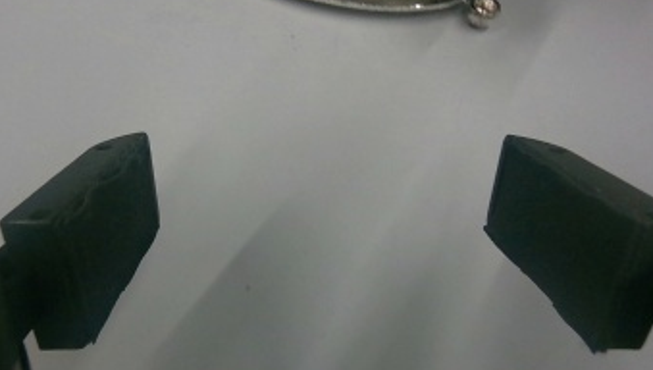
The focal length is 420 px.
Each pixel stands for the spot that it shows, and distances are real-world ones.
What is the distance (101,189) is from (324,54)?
112 millimetres

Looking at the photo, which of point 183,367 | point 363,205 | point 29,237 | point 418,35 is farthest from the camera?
point 418,35

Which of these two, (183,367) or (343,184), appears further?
(343,184)

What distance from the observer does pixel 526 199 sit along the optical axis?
0.089 metres

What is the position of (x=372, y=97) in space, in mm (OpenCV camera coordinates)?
(17, -32, 153)

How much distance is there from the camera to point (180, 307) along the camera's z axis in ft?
0.373

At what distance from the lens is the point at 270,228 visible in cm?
12.7

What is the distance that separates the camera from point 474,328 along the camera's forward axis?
0.380 feet

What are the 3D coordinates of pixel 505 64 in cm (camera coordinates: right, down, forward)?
(6.8, -4.6, 16.4)

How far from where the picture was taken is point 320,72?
0.158 meters

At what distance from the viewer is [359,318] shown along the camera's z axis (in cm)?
11.5

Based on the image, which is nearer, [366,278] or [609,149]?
[366,278]

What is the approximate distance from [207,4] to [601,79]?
0.522 ft

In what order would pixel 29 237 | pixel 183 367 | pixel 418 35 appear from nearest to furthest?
pixel 29 237 < pixel 183 367 < pixel 418 35

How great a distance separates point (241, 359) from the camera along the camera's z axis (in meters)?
0.108

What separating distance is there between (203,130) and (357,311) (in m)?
0.079

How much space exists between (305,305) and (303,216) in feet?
0.088

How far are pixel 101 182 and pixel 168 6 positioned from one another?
0.426 feet

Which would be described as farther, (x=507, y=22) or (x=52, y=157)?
(x=507, y=22)

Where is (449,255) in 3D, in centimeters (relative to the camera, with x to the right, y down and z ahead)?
(3.6, 2.1, 12.6)

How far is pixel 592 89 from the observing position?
0.159 m

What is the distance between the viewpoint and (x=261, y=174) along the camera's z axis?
135mm

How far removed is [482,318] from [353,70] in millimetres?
96
